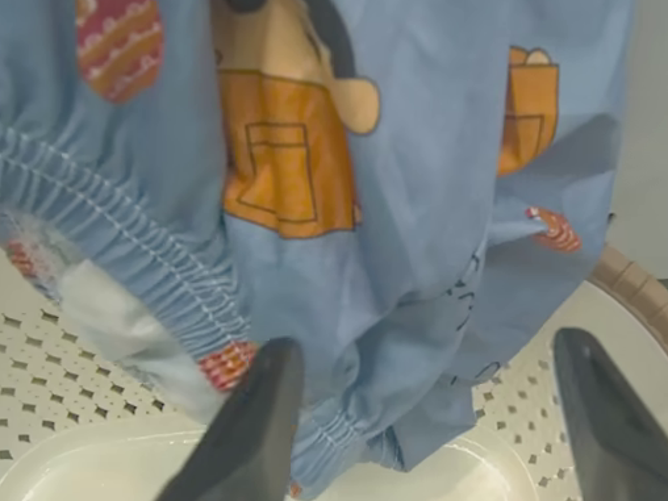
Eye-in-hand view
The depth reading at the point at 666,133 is 19.6 centimeters.
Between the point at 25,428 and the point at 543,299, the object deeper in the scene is the point at 25,428.
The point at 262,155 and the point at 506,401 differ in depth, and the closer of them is the point at 262,155.
